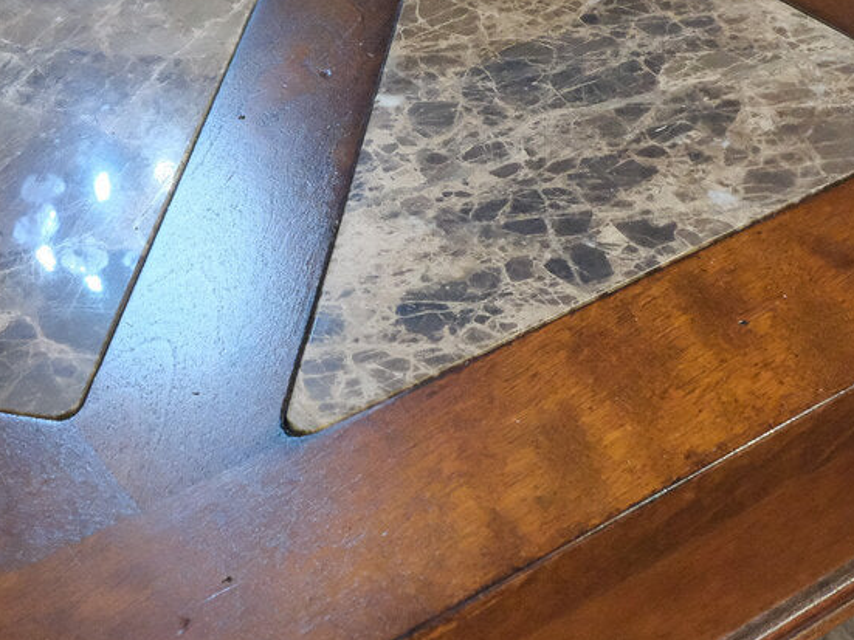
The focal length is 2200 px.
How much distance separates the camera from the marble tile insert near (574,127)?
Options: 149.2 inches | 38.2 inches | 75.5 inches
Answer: 38.2 inches
